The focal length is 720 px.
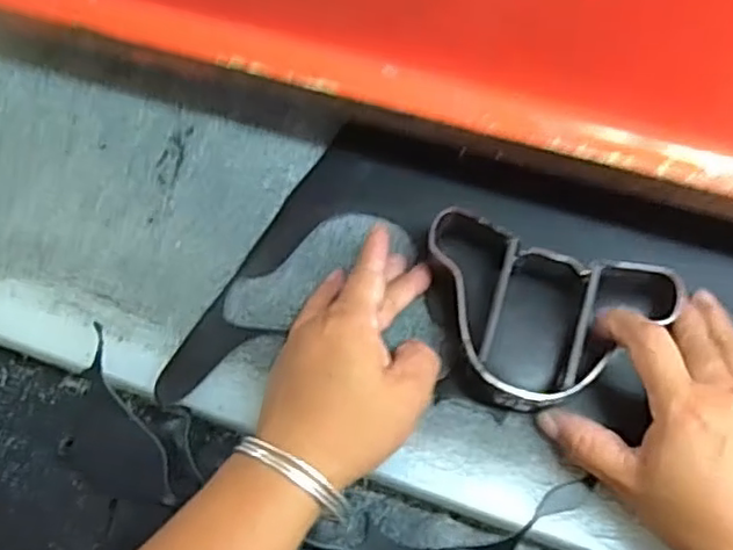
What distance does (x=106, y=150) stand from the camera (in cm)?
48.0

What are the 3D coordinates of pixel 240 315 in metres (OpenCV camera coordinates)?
(-0.075, 0.024, 0.431)

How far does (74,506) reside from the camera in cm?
41.6

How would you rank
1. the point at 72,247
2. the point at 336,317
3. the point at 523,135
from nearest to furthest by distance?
the point at 336,317, the point at 523,135, the point at 72,247

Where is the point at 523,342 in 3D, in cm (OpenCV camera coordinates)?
(9.2, 4.0, 42.1)

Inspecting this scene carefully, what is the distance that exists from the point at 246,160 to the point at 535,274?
201 mm

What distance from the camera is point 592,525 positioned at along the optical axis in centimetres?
37.6

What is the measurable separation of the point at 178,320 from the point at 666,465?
10.94 inches

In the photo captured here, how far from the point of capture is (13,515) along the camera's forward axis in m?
0.409

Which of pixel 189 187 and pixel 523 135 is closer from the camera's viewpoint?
pixel 523 135

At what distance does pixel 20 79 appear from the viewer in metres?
0.506

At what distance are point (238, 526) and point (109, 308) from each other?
0.180 metres

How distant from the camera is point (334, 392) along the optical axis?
342 mm

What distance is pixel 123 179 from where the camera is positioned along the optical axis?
1.545 feet

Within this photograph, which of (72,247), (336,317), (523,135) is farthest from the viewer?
(72,247)

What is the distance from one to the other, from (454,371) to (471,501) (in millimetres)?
72

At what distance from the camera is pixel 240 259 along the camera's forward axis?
447mm

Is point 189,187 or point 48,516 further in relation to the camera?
point 189,187

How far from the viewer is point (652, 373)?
13.66 inches

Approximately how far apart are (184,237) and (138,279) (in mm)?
39

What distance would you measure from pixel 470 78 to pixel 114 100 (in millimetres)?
252

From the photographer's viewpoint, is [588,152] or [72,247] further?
[72,247]

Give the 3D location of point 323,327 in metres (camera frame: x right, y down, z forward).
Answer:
(-0.022, 0.026, 0.358)
